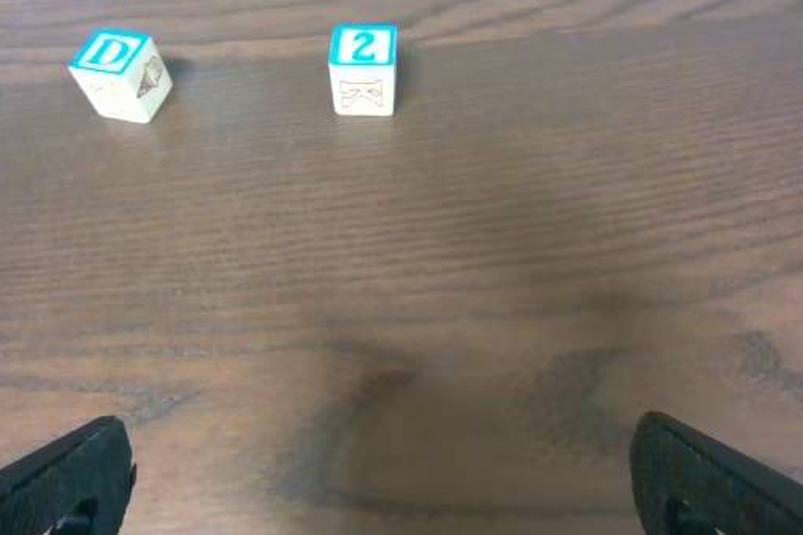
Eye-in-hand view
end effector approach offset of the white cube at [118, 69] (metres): 0.181
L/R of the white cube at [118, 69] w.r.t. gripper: left
